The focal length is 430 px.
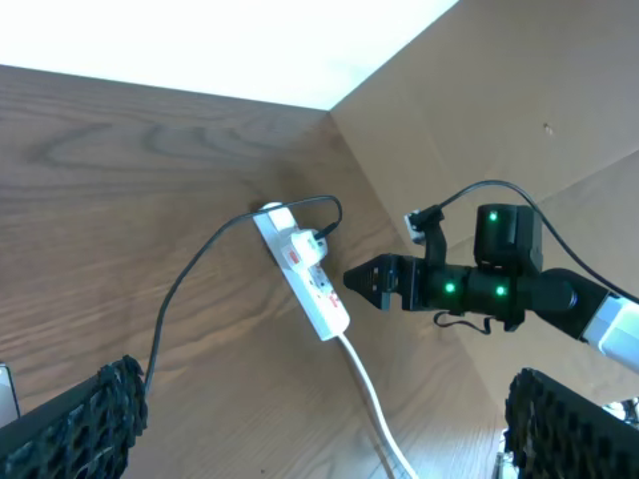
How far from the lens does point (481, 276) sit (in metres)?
0.480

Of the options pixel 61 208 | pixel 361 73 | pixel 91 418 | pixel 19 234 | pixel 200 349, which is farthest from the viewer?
pixel 361 73

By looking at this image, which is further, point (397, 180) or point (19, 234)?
point (397, 180)

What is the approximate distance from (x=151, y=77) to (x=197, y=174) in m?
0.145

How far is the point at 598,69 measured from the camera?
2.392 feet

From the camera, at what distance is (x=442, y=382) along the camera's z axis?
2.658ft

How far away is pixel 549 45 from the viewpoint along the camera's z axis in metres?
0.759

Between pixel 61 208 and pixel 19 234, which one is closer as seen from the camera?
pixel 19 234

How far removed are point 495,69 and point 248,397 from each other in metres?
0.729

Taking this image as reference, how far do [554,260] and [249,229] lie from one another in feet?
1.914

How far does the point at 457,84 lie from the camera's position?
0.854 meters

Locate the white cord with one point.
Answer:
(372, 393)

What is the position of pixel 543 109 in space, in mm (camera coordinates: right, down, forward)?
(413, -239, 784)

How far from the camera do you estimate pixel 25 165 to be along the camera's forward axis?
1.340 feet

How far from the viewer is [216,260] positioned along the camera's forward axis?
0.533 metres

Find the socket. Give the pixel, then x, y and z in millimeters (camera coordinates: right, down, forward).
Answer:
[305, 273], at (-19, 47, 597)

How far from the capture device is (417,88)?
89.7 centimetres

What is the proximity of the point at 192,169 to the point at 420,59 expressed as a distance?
21.95 inches

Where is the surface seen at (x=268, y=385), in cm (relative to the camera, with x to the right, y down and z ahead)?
(-5.9, 16.8, 49.8)
